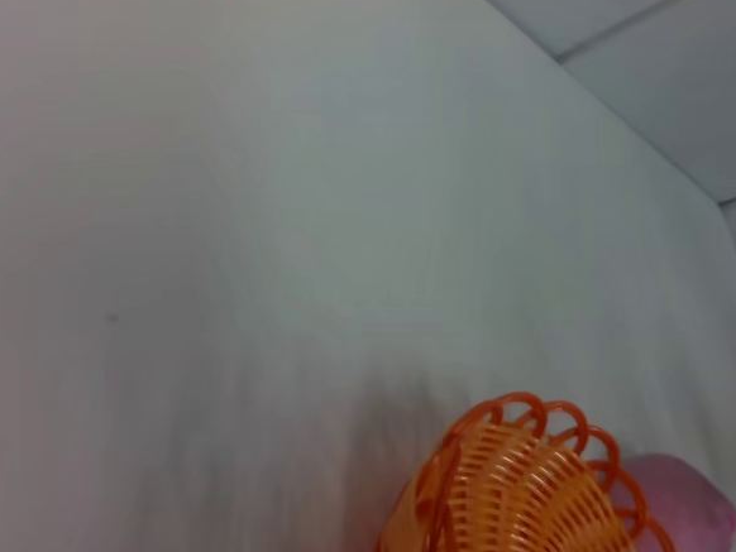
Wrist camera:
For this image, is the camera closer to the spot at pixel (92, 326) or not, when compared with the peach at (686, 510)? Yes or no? Yes.
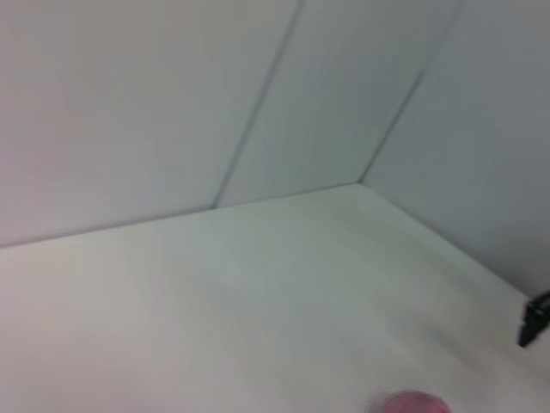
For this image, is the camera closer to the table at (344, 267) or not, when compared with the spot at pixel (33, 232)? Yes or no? No.
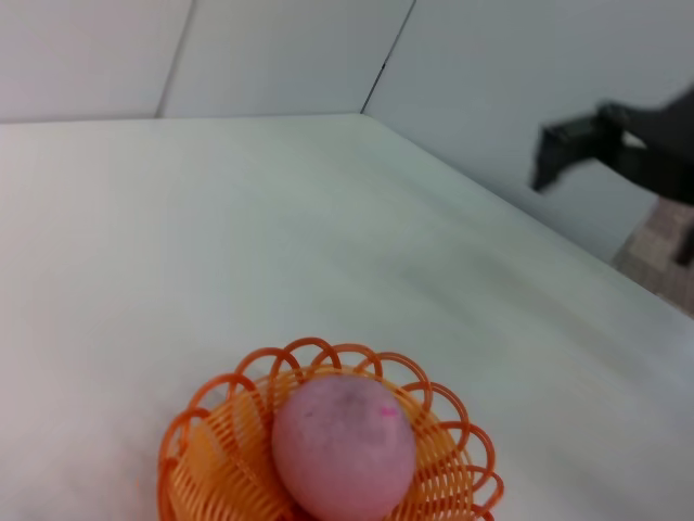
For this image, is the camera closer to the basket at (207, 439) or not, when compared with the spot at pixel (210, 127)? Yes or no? Yes.
